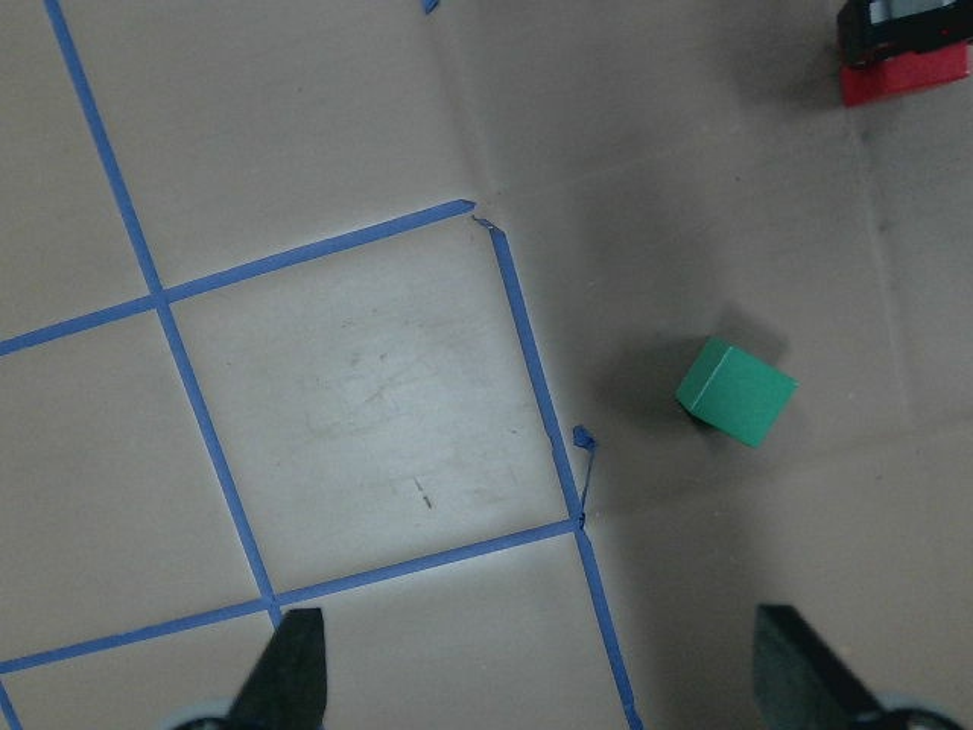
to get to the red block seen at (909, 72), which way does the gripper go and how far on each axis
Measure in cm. Looks like 22cm to the right, 20cm up and 26cm forward.
